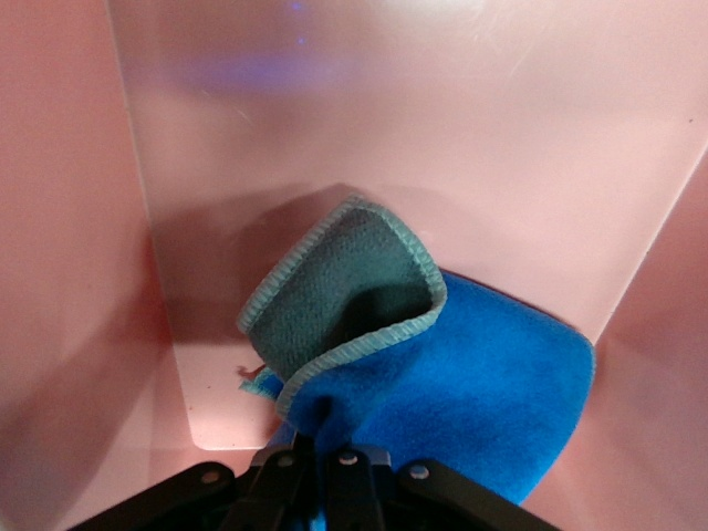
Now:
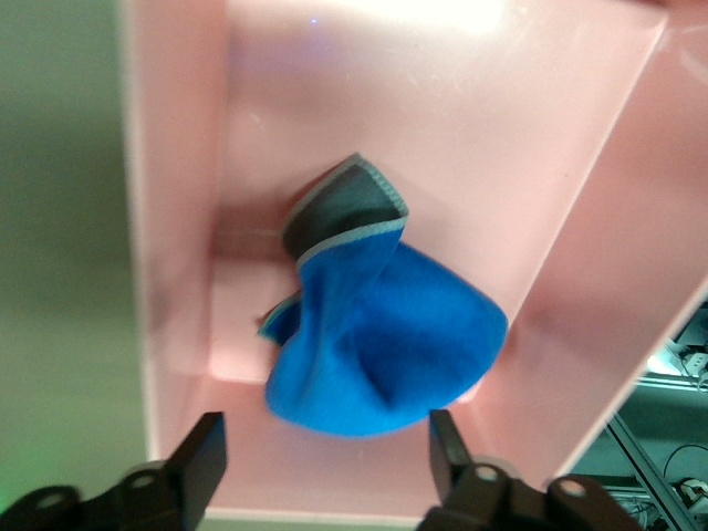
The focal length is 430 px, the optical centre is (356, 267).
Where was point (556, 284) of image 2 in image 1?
[673, 288]
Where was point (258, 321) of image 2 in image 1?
[244, 374]
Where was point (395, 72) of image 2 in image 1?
out of view
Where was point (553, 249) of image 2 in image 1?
[661, 235]
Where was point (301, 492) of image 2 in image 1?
out of view
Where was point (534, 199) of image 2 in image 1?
[635, 165]
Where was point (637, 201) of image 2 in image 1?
out of view
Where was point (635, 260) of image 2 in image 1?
out of view
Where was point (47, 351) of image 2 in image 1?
out of view
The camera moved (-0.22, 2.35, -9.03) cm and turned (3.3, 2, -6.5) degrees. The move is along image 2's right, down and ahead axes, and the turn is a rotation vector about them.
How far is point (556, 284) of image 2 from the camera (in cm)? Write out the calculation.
In image 1: (673, 288)
Lens distortion: small
Corrected for the turn = (673, 288) rotated by (-3.3, -2, 6.5) degrees = (647, 346)
Parallax in x = 647 − 556 = 91 px
Pixels from centre = 647 − 356 = 291 px
Depth = (focal length × move right − pixels from centre × move ahead) / parallax = (430 × (-0.22) − 291 × (-9.03)) / 91 = (-94.6 − (-2627.73)) / 91 = 2533.13 / 91 = 27.8 cm
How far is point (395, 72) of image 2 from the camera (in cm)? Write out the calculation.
In image 1: out of view, so can't triangulate
Estimated depth ≈ 22.2 cm
